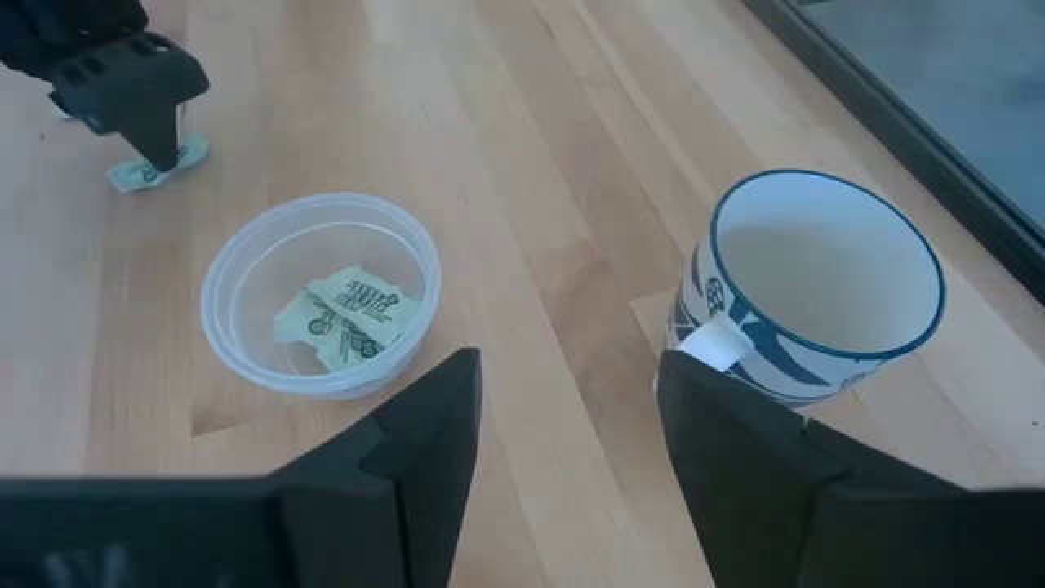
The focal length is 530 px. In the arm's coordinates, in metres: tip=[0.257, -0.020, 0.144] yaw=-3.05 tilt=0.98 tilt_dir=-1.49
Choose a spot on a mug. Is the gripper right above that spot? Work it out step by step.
Mug: pixel (810, 299)
Going straight down, the gripper lands at: (537, 535)
Offset right in the image ≈ 0.121 m
Offset up in the image ≈ 0.086 m
Image right, in the arm's axes = (cos(yaw), sin(yaw)) = (cos(-3.05), sin(-3.05)) = (-0.996, -0.091)
Image up, in the arm's axes = (-sin(yaw), cos(yaw)) = (0.091, -0.996)
Move = offset right × image right + offset up × image up = 0.121 × (-0.996, -0.091) + 0.086 × (0.091, -0.996) = (-0.113, -0.097) m
Target = tip + move = (0.257, -0.020) + (-0.113, -0.097) = (0.144, -0.117) m
Length of the move = √((-0.113)² + (-0.097)²) = 0.149 m
Lined up (within 0.02 m)? 0.149 ≥ 0.02, so no
